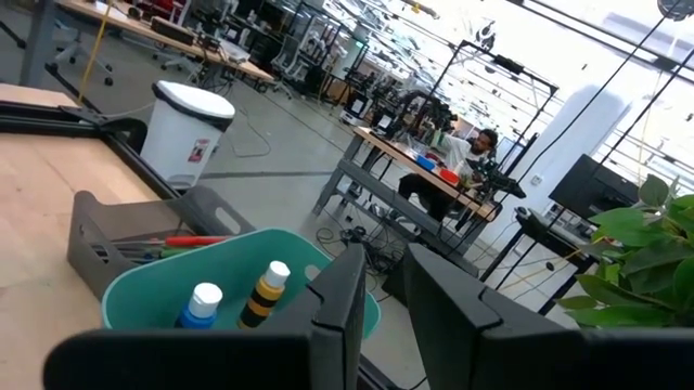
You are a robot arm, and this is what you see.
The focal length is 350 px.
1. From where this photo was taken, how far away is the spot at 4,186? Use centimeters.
I'd estimate 44.9 centimeters.
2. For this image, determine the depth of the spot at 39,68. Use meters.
The spot at 39,68 sits about 2.131 meters away.
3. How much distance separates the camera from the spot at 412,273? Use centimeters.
It's about 9.3 centimeters away.
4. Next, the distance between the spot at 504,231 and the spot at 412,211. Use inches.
It comes to 60.0 inches.
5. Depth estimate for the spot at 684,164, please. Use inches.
About 143.4 inches from the camera.
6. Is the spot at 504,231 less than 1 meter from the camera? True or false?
False
